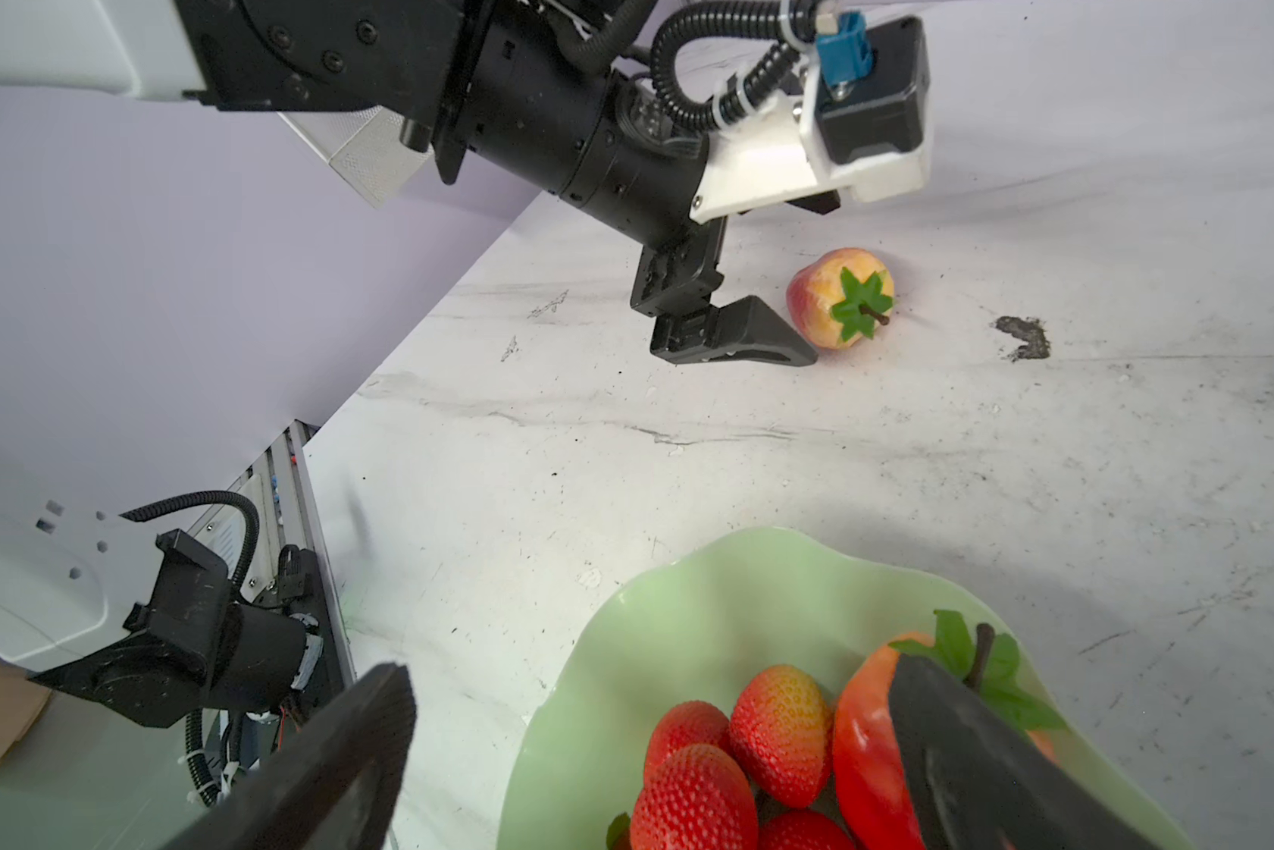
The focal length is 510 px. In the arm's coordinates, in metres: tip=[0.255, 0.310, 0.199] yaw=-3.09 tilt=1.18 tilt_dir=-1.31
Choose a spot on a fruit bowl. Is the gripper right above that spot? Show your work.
Fruit bowl: pixel (762, 599)
Going straight down, the gripper lands at: (787, 745)
Error right in the image ≈ -0.009 m
Error up in the image ≈ 0.055 m
Image right, in the arm's axes = (cos(yaw), sin(yaw)) = (cos(-3.09), sin(-3.09)) = (-0.999, -0.052)
Image up, in the arm's axes = (-sin(yaw), cos(yaw)) = (0.052, -0.999)
Move = error right × image right + error up × image up = -0.009 × (-0.999, -0.052) + 0.055 × (0.052, -0.999) = (0.012, -0.054) m
New position = tip + move = (0.255, 0.310) + (0.012, -0.054) = (0.267, 0.256) m
Distance to move = √(0.012² + (-0.054)²) = 0.055 m
Lined up (within 0.02 m)? 0.055 ≥ 0.02, so no
